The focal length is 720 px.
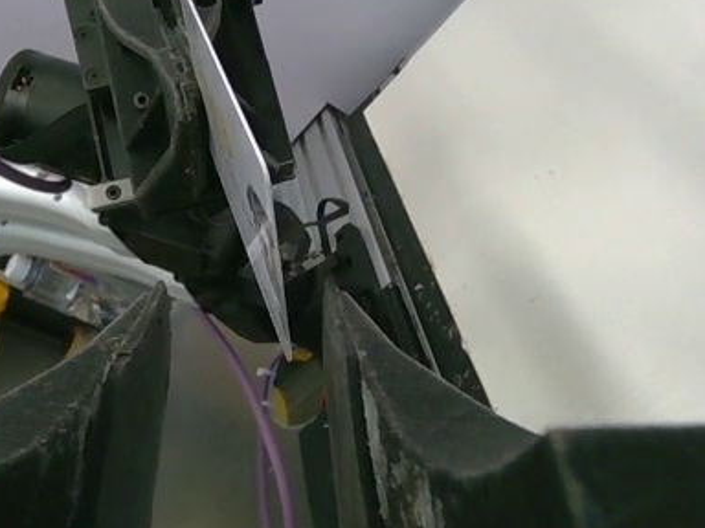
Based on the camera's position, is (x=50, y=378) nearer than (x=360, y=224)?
Yes

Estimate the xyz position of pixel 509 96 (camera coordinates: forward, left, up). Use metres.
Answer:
(0.554, -0.118, 0.128)

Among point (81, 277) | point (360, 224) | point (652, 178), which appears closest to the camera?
point (652, 178)

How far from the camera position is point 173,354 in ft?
2.623

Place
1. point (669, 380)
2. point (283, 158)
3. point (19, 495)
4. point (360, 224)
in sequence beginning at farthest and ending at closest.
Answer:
point (360, 224)
point (669, 380)
point (283, 158)
point (19, 495)

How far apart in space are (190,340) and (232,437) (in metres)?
0.174

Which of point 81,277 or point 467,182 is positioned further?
point 81,277

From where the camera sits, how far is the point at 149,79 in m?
0.256

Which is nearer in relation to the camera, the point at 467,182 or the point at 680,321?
the point at 680,321

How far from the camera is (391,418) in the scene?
0.084 m

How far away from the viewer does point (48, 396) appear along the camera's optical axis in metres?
0.089

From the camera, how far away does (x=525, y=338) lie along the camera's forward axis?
0.448m

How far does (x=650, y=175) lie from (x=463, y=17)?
285mm

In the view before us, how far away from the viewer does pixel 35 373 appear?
102.86 inches

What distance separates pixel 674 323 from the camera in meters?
0.382

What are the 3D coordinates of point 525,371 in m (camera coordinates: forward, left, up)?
(0.438, -0.100, -0.062)

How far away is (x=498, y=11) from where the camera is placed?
2.007 feet

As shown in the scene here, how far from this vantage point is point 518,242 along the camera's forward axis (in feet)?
1.585

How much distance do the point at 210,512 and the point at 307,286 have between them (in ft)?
0.774

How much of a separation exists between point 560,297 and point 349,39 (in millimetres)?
400

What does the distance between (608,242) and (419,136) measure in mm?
230

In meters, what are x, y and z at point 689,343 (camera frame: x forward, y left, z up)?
(0.372, -0.163, -0.038)

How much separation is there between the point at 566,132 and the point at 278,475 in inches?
12.53
